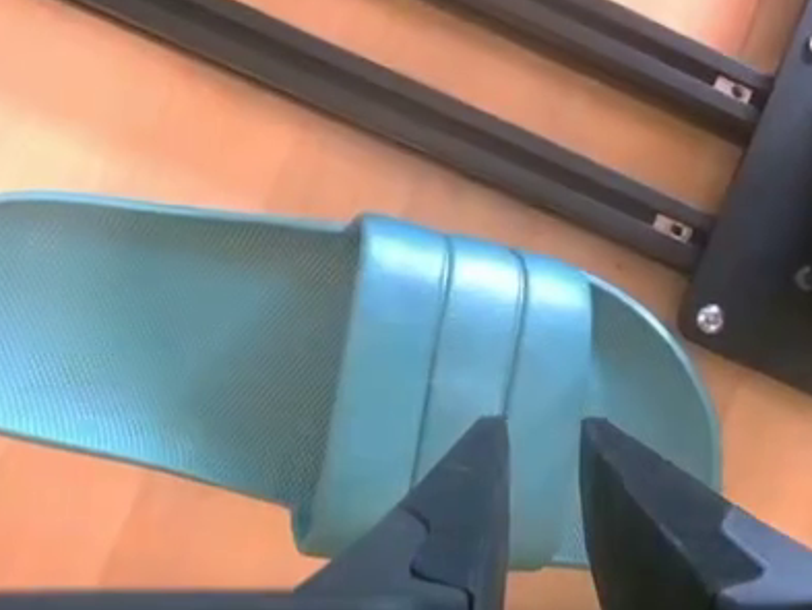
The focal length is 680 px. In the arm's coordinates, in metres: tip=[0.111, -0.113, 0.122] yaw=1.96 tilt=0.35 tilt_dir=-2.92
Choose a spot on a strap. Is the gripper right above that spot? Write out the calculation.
Strap: at (482, 360)
Spot straight below the gripper: (506, 385)
Error right in the picture ≈ -0.007 m
Error up in the picture ≈ 0.007 m
Picture right, in the arm's axes = (cos(yaw), sin(yaw)) = (cos(1.96), sin(1.96)) = (-0.379, 0.925)
Picture up, in the arm's axes = (-sin(yaw), cos(yaw)) = (-0.925, -0.379)
Move = error right × picture right + error up × picture up = -0.007 × (-0.379, 0.925) + 0.007 × (-0.925, -0.379) = (-0.004, -0.009) m
Goal = tip + move = (0.111, -0.113) + (-0.004, -0.009) = (0.107, -0.122) m
Length of the move = √((-0.004)² + (-0.009)²) = 0.010 m
Lined up (within 0.02 m)? 0.010 < 0.02, so yes
